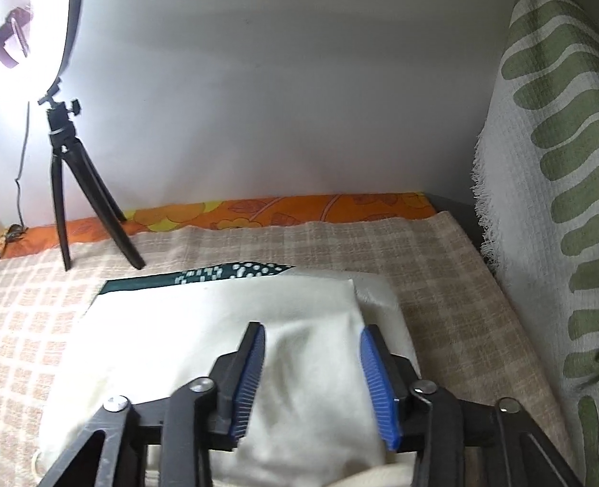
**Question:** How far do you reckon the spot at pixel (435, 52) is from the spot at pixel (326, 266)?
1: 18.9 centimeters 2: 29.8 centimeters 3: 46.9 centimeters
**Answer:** 2: 29.8 centimeters

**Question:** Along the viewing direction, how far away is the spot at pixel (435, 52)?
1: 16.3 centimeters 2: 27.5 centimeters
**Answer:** 2: 27.5 centimeters

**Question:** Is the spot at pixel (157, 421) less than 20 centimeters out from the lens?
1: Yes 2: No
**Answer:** 1: Yes

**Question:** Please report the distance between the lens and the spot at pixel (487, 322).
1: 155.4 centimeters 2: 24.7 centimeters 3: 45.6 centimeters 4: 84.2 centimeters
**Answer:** 2: 24.7 centimeters

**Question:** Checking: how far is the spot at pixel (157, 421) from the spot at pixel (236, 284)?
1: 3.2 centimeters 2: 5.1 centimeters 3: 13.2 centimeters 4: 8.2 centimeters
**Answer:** 3: 13.2 centimeters

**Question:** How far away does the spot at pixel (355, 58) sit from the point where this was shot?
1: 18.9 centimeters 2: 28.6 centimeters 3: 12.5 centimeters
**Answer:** 2: 28.6 centimeters

